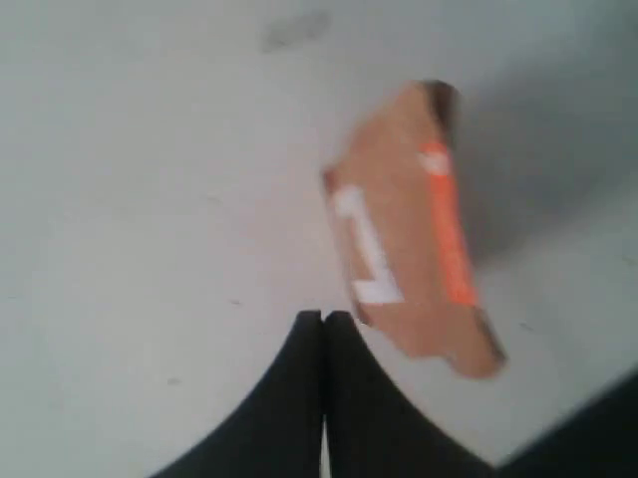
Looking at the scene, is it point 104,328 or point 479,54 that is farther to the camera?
point 479,54

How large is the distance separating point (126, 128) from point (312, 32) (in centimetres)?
15.4

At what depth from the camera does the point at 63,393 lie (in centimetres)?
33.3

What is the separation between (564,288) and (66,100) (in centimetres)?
38.5

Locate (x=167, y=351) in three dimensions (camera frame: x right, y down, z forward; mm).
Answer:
(-103, 93, 341)

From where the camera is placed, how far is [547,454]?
0.351 metres

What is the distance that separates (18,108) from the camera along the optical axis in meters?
0.351

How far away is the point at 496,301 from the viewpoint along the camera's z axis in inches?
14.15

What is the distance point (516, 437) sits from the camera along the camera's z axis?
35.0cm

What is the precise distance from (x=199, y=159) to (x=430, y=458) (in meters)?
0.317

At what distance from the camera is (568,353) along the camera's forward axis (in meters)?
0.358

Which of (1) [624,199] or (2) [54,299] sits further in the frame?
(1) [624,199]

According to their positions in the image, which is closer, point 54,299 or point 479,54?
point 54,299

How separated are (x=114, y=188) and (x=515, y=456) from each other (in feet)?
1.117

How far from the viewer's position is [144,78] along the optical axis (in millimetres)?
359

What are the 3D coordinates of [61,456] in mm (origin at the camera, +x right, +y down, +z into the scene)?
(-170, 160, 329)

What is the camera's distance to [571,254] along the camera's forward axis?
366 mm
